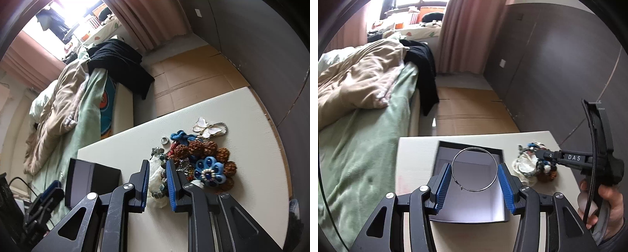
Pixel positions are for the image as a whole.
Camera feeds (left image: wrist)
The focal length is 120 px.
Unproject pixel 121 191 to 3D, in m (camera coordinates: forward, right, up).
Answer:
(0.072, -0.024, -0.039)

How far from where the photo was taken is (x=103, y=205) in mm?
63

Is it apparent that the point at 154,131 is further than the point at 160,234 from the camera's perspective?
Yes

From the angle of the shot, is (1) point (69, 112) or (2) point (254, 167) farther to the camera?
(1) point (69, 112)

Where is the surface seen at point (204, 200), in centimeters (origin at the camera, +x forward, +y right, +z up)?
(6.3, 3.0, -4.2)

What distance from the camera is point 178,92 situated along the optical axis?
0.801 m

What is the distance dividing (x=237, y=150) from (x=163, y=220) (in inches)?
5.53

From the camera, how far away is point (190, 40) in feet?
3.353

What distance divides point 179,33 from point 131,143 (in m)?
1.505

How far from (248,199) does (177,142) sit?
0.408 ft

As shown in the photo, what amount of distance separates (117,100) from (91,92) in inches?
7.54

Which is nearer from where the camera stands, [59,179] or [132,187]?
[132,187]

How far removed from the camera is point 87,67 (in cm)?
55.0

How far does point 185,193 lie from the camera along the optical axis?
7.5 centimetres

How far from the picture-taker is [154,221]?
14.2cm

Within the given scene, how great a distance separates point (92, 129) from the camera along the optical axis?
400 millimetres

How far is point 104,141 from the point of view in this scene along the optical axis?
257 mm
